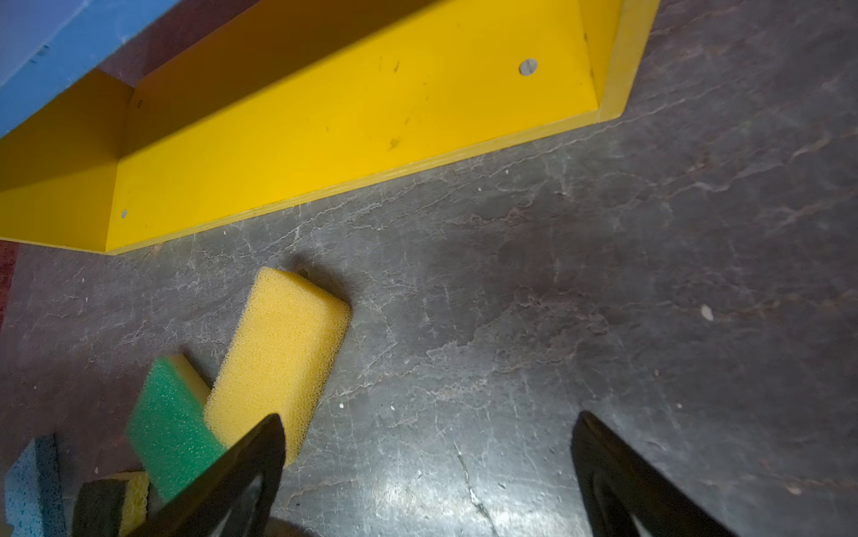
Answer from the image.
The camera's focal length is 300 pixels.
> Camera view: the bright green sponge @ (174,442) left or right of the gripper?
left
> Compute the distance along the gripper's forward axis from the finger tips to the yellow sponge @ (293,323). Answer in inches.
4 inches
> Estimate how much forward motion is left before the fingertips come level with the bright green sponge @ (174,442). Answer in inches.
3 inches
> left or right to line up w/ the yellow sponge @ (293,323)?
left
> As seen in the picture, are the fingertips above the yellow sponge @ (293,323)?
no
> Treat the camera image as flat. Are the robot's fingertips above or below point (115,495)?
above
